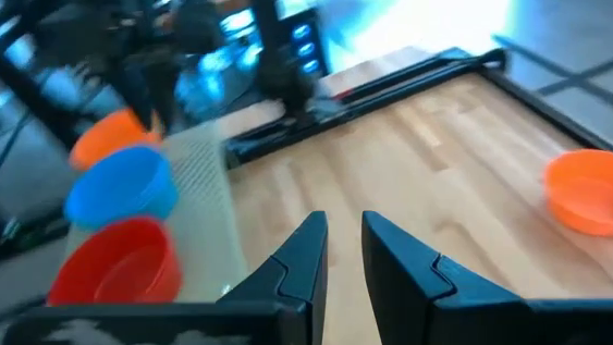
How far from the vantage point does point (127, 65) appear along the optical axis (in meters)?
0.349

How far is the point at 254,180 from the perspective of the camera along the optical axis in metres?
0.658

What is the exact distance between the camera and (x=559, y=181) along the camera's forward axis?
1.550 ft

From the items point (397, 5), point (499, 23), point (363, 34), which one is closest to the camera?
point (499, 23)

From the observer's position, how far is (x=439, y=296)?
0.060 metres

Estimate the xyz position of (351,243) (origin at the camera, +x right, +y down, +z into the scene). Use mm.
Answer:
(65, 102, 511)

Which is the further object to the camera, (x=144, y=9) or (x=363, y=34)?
(x=363, y=34)

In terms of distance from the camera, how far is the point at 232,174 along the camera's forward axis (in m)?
0.684

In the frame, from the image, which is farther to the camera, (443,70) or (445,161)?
(443,70)

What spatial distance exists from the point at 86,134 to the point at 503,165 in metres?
0.633

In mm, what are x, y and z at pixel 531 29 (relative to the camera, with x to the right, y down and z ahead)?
(1458, -923, 2224)

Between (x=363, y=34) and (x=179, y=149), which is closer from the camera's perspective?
(x=179, y=149)

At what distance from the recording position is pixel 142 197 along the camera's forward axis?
40.3cm

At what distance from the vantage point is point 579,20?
2.163 meters

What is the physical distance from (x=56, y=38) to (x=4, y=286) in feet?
2.061

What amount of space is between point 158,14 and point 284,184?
356 mm

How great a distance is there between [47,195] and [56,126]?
2.206 meters

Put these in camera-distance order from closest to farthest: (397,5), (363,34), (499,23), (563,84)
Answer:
(563,84), (499,23), (363,34), (397,5)

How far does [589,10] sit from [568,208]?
8.507ft

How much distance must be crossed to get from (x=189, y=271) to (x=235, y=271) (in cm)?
5.3

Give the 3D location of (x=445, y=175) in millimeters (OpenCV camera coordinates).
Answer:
(219, 5, 551)

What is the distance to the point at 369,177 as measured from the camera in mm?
589

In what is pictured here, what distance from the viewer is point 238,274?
1.187 feet
